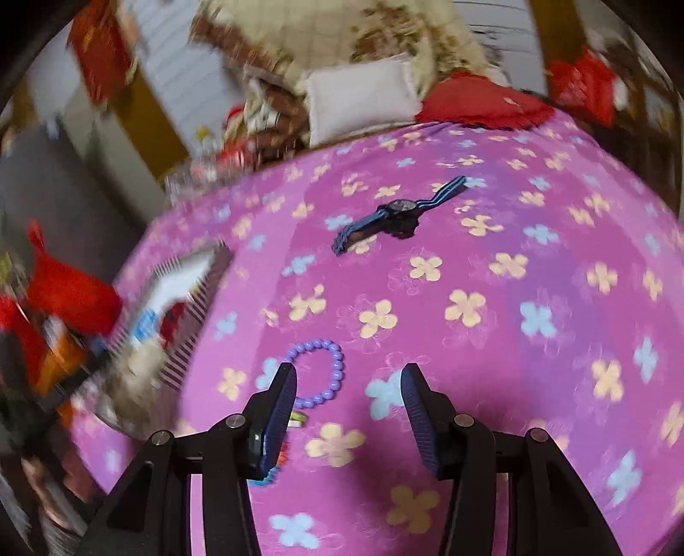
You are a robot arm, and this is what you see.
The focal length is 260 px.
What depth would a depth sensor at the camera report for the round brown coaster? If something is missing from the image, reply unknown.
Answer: unknown
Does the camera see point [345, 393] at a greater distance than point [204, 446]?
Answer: yes
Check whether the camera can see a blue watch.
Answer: yes
